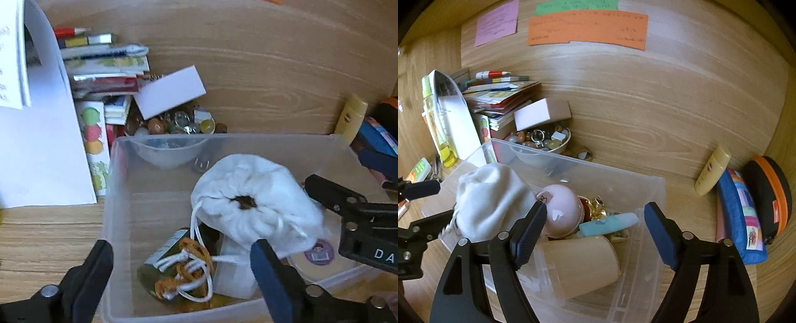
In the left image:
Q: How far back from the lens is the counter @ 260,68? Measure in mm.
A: 314 mm, roughly.
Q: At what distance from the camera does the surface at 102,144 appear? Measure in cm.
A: The camera is 21.2 cm from the surface at 102,144.
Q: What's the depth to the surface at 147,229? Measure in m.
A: About 0.222 m from the camera.
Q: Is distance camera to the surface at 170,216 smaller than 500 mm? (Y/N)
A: Y.
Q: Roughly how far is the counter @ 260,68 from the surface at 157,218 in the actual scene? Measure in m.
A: Just about 0.245 m.
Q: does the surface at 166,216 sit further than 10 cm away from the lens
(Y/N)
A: Y.
